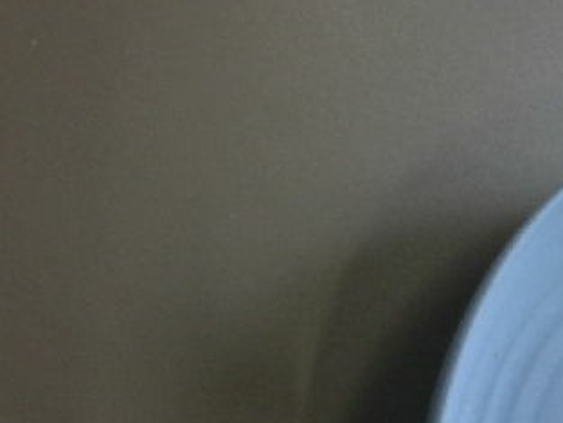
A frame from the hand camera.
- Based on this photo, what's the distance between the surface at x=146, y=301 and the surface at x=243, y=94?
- Straight line: 5.6cm.
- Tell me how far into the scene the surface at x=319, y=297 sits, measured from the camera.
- It's roughly 21.0cm from the lens.
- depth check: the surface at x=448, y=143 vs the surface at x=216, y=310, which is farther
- The surface at x=448, y=143 is more distant.
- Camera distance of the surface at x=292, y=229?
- Somewhere near 21.0cm.
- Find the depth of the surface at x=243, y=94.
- The surface at x=243, y=94 sits about 21.0cm away.
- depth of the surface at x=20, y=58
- It's roughly 19.2cm from the lens.
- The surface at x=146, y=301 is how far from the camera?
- That's 19.5cm.
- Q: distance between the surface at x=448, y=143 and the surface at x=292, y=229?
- I get 5.4cm.
